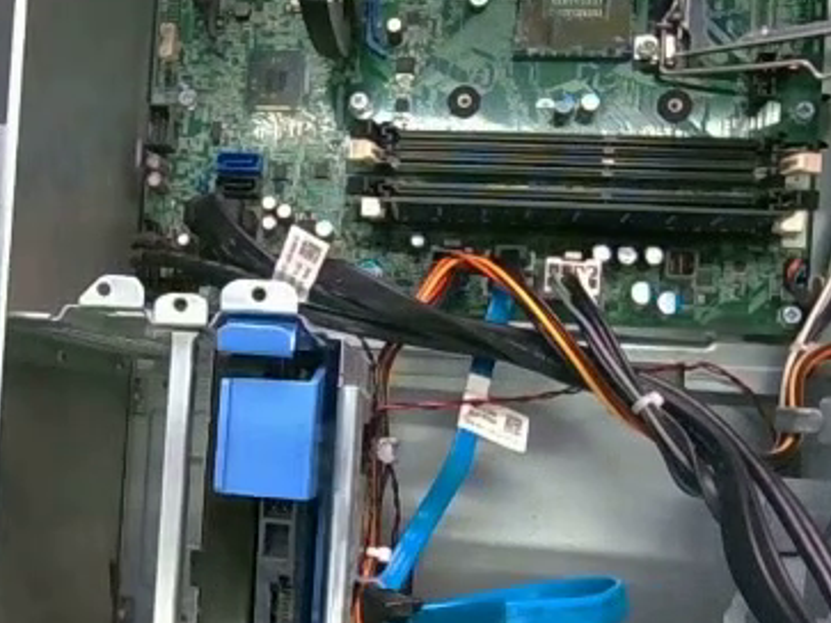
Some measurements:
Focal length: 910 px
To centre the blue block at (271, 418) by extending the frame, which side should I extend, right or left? left
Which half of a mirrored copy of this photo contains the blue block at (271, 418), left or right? right
